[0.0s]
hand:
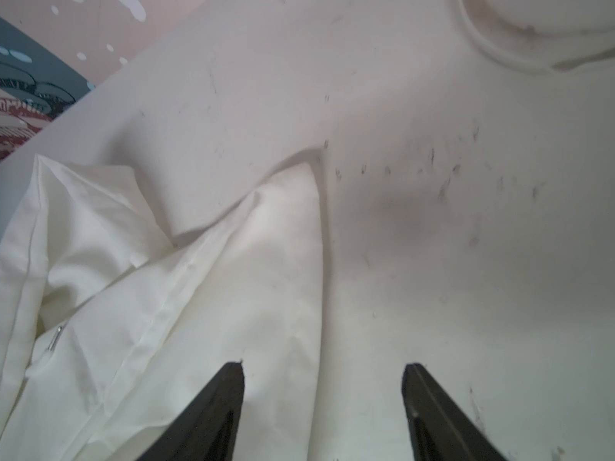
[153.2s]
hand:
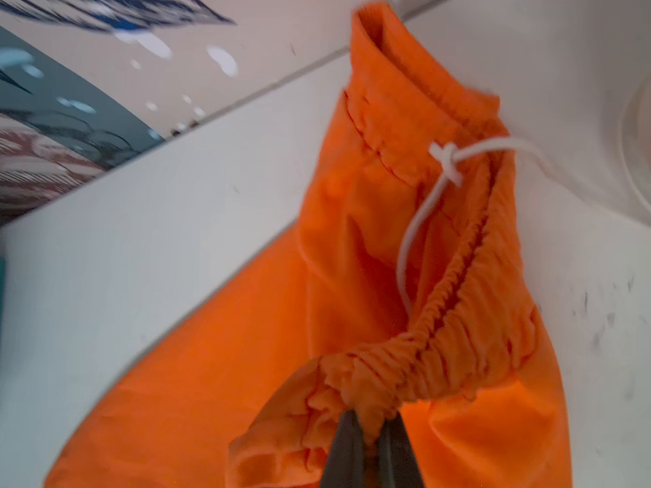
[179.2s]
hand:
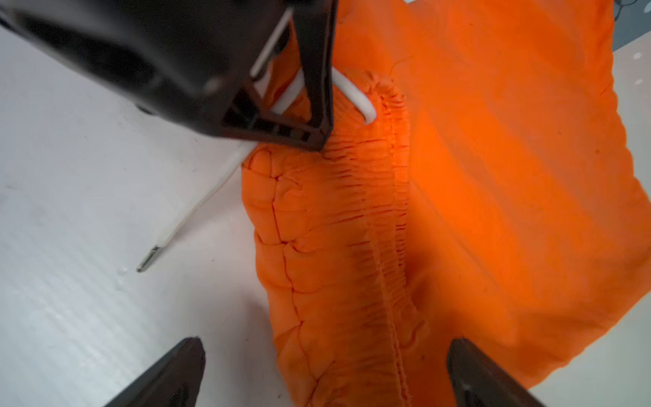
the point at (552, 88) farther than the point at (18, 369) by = 7.6 inches
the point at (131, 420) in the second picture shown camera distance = 11.9 inches
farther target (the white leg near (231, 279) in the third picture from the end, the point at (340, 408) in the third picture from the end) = The white leg near (231, 279) in the third picture from the end
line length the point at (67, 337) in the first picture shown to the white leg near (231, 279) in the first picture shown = 5.3 inches
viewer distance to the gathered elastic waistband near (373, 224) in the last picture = 5.0 inches
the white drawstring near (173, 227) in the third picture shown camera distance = 5.0 inches
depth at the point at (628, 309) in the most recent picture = 9.5 inches
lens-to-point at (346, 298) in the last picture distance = 4.7 inches
